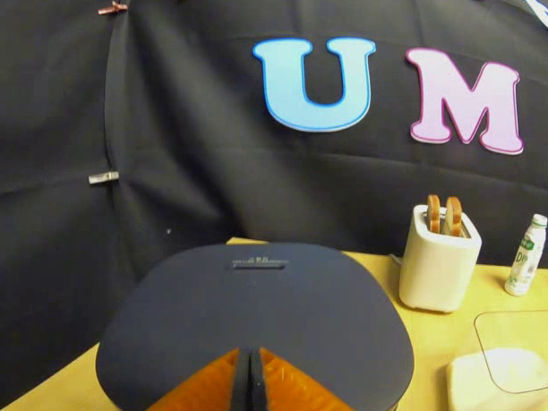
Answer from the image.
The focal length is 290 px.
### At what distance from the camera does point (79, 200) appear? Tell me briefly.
About 75.0 centimetres from the camera.

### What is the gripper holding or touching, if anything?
The gripper doesn't appear to be holding anything.

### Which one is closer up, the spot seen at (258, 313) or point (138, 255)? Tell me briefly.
The spot seen at (258, 313) is closer to the camera.

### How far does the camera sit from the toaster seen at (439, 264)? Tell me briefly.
It's 44.3 centimetres away.

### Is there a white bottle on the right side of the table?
Yes, a white bottle stands near the right edge of the picture.

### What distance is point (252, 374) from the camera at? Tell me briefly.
It's 10.8 centimetres away.

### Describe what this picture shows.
A gripper with orange parts reaches over a light wooden table with a large dark rounded object, a white toaster with two brown slices in it, a white bottle and a pale item at the lower right, in front of a black cloth with a blue U and a pink M on it.

